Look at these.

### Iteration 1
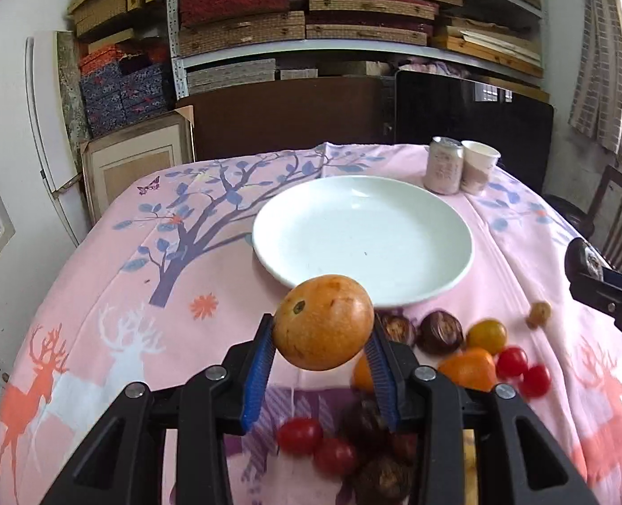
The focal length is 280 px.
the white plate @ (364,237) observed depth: 330 millimeters
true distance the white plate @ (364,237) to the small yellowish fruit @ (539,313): 224 millimeters
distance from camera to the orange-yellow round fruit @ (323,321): 95 millimeters
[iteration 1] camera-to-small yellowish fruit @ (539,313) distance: 199 millimeters
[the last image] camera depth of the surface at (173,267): 309 millimeters

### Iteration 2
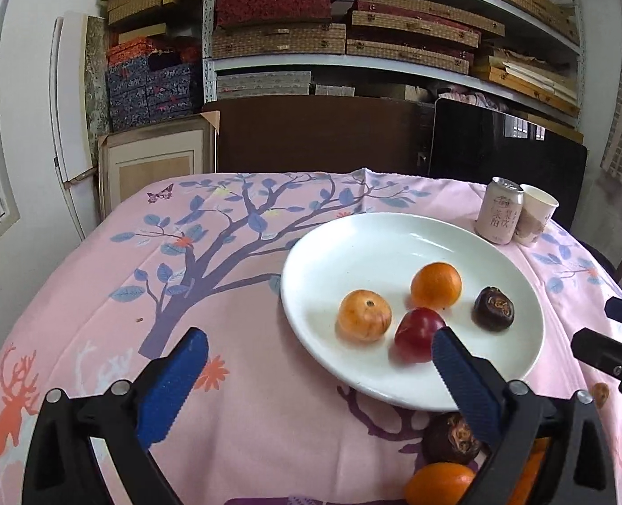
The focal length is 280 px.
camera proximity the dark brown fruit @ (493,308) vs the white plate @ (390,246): the dark brown fruit
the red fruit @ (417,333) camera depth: 174 millimeters

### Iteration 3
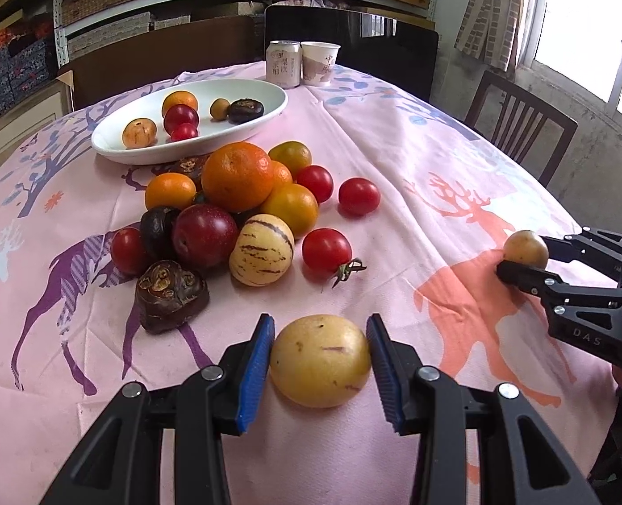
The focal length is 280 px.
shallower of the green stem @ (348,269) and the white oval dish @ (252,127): the green stem
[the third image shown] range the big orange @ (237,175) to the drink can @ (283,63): 371 millimeters
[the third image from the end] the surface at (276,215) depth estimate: 343 millimeters
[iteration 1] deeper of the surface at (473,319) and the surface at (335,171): the surface at (335,171)
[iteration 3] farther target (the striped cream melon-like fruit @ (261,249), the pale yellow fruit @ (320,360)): the striped cream melon-like fruit
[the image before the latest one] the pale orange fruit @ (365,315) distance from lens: 195 millimeters
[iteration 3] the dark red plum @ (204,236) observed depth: 140 millimeters
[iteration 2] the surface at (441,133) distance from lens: 898 millimeters
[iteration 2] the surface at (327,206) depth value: 416 millimeters
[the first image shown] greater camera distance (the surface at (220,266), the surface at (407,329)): the surface at (220,266)
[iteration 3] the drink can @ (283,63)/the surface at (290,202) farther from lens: the drink can @ (283,63)
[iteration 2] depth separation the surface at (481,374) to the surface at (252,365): 124 millimeters
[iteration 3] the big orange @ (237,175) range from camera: 148 millimeters
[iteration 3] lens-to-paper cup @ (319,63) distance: 405 millimeters
